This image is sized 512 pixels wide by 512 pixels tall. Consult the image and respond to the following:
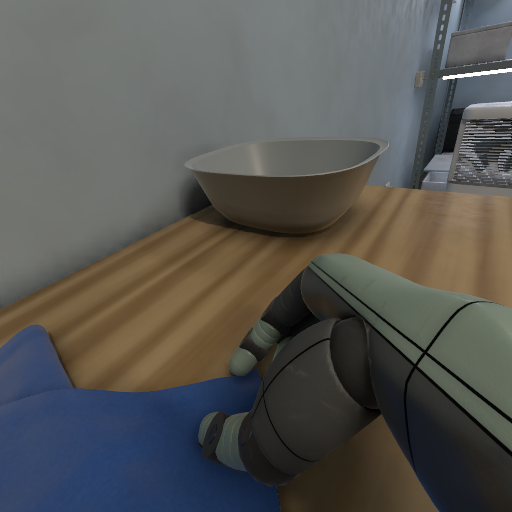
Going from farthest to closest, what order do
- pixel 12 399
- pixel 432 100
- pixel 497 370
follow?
pixel 432 100
pixel 12 399
pixel 497 370

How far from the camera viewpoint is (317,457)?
0.308 feet

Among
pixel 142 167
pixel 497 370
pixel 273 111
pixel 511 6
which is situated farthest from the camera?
pixel 511 6

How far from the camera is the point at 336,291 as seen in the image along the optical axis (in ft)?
0.36

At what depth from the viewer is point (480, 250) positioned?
0.31 m

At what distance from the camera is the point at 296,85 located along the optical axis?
2.368 ft

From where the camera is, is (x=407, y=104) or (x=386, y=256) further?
(x=407, y=104)

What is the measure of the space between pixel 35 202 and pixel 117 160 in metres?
0.12

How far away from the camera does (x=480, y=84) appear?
8.049ft

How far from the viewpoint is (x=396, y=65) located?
4.320 ft

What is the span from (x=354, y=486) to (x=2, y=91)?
0.47 m

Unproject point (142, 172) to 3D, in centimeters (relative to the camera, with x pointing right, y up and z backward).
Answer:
(-18.5, 13.6, -44.6)

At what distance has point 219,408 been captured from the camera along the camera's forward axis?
0.19m

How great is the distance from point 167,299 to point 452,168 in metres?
1.64

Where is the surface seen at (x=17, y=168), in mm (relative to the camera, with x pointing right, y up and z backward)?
(-283, 104, -325)

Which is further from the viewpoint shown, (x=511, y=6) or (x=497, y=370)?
(x=511, y=6)

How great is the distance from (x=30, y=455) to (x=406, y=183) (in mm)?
2490

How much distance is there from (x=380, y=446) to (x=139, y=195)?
44.7 cm

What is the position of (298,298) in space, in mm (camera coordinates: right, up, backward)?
(25, -25, -163)

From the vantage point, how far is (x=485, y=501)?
49 millimetres

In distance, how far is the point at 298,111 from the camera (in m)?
0.76

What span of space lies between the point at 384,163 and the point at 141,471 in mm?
1720

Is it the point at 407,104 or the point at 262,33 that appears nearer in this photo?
the point at 262,33
